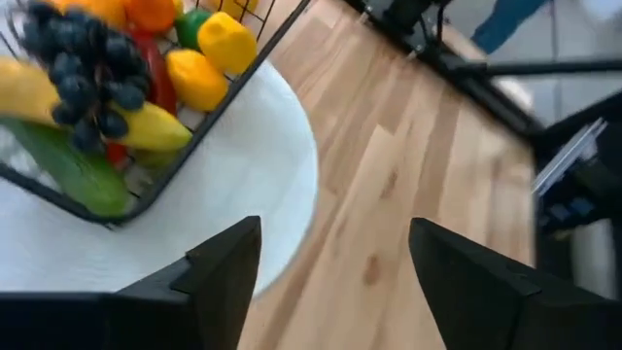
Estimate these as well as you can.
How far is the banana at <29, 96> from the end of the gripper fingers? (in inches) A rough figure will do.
roughly 9 inches

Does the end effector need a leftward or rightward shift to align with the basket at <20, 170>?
Should be left.

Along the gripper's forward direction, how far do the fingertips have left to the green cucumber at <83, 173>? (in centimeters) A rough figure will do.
Around 13 centimeters to go.

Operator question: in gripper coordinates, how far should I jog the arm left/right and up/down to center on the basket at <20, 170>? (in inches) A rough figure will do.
The sideways and vertical offset from the gripper's axis to the basket at <20, 170> is 10 inches left and 1 inch down.

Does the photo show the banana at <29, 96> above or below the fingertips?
In the photo, the banana at <29, 96> is above the fingertips.

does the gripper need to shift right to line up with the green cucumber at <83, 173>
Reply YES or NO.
NO

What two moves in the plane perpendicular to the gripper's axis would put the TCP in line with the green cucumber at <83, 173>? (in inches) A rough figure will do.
Move the gripper 7 inches left and 1 inch down.

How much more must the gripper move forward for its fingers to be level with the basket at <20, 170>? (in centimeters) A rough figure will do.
Close to 14 centimeters.

